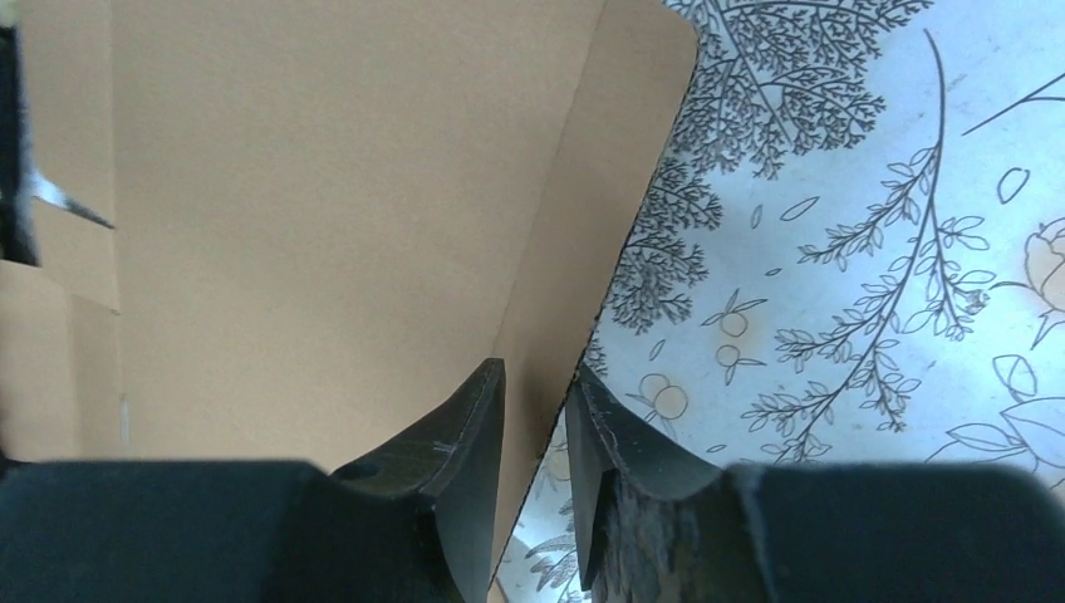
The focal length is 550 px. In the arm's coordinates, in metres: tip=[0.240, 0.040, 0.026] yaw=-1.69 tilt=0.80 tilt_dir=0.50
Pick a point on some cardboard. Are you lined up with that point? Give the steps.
Cardboard: at (364, 166)
Spot straight below the gripper: (560, 358)
Error right in the picture ~ -0.082 m
Error up in the picture ~ 0.056 m
Picture right, in the arm's axes = (cos(yaw), sin(yaw)) = (cos(-1.69), sin(-1.69)) = (-0.119, -0.993)
Picture up, in the arm's axes = (-sin(yaw), cos(yaw)) = (0.993, -0.119)
Move = error right * picture right + error up * picture up = -0.082 * (-0.119, -0.993) + 0.056 * (0.993, -0.119) = (0.065, 0.075) m
Goal = tip + move = (0.240, 0.040) + (0.065, 0.075) = (0.305, 0.115) m
Distance to move = sqrt(0.065**2 + 0.075**2) = 0.099 m
Lined up (within 0.02 m)? 0.099 >= 0.02, so no
